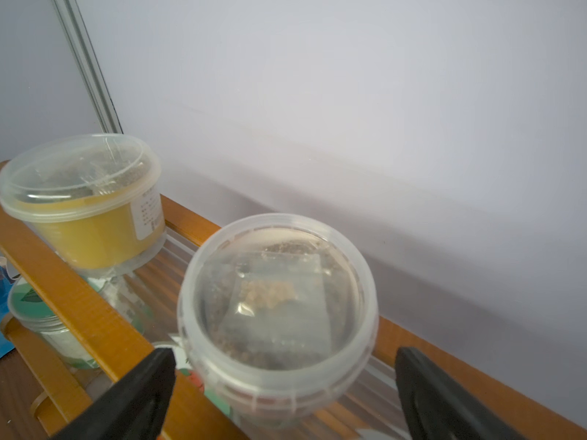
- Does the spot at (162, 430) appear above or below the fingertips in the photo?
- The spot at (162, 430) appears below the fingertips in the photo.
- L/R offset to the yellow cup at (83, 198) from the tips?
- 102mm left, roughly.
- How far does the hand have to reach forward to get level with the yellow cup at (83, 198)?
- Close to 57mm.
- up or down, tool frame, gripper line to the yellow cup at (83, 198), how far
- 40mm up.
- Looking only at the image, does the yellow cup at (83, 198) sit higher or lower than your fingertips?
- In the image, the yellow cup at (83, 198) appears higher than the fingertips.
